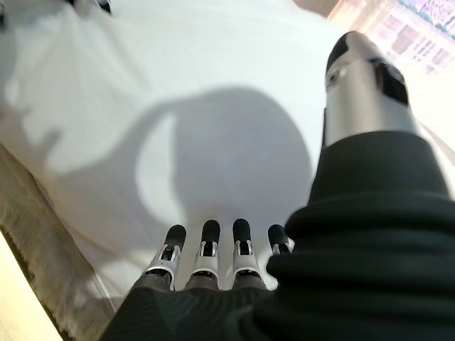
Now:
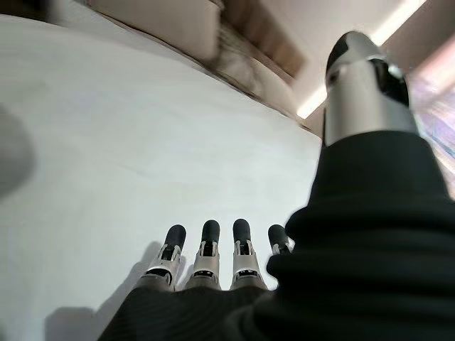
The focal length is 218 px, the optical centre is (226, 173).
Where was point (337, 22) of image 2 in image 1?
out of view
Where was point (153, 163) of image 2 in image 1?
out of view
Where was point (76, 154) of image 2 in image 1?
out of view
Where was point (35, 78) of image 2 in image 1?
out of view
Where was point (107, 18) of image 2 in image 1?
out of view
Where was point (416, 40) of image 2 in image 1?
out of view
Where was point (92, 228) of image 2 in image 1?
[138, 14]
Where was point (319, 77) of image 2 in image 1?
out of view
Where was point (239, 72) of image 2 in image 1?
out of view
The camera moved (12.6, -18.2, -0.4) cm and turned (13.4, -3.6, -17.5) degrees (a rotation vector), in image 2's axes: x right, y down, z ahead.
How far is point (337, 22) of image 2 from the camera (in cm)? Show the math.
Same point in image 1: out of view, so can't triangulate
Depth ≈ 201.8 cm
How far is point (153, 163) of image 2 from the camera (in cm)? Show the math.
Same point in image 1: out of view, so can't triangulate
Depth ≈ 33.8 cm
